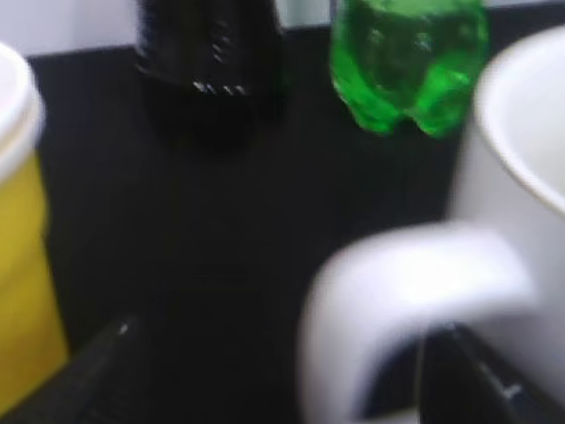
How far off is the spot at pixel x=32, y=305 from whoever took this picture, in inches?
about 5.6 in
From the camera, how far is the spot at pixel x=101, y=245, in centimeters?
about 21.3 cm
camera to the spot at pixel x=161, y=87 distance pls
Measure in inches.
about 9.9 in
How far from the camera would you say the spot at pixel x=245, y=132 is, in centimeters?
about 26.0 cm
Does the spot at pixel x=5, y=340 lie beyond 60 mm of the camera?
yep
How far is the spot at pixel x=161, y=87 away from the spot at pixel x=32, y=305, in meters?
about 0.127 m
